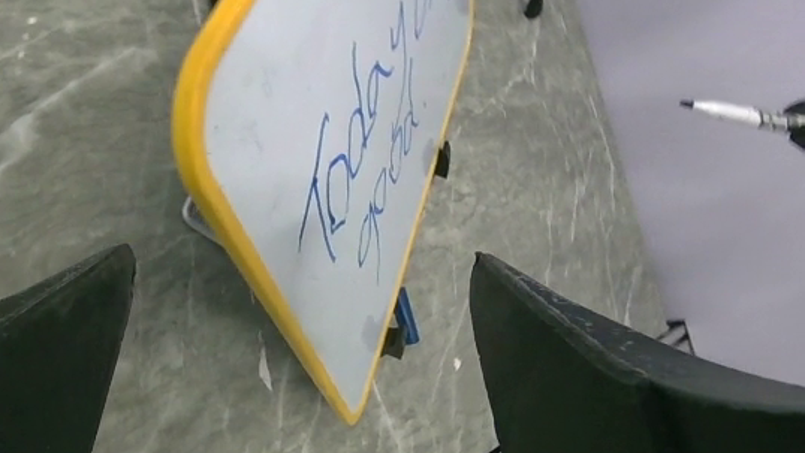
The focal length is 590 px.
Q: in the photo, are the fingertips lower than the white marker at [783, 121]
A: Yes
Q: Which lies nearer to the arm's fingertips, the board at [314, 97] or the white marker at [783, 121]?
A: The board
